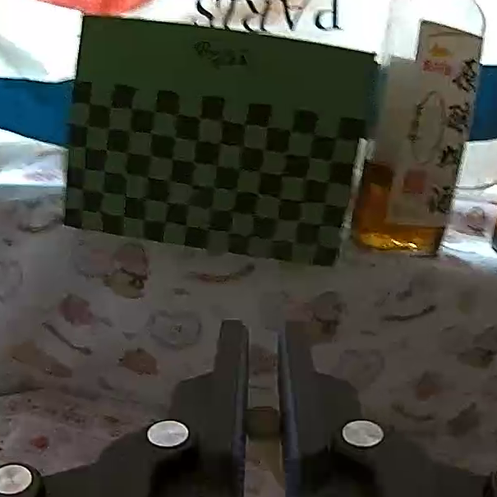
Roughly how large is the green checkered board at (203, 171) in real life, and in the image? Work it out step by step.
Physical size: about 17.1 cm
Edge pixels: (68, 152), (351, 193)
Size in pixels = sqrt((351 - 68)^2 + (193 - 152)^2) = 286 px
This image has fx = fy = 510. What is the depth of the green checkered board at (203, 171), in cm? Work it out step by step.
Distance = focal length * physical size / size in pixels = 510 * 17.1 / 286 = 30.5 cm
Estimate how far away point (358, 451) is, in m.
0.07
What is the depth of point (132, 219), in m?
0.30
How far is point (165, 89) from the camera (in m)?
0.28
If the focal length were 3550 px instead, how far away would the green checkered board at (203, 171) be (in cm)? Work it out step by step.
Distance = focal length * physical size / size in pixels = 3550 * 17.1 / 286 = 212.3 cm
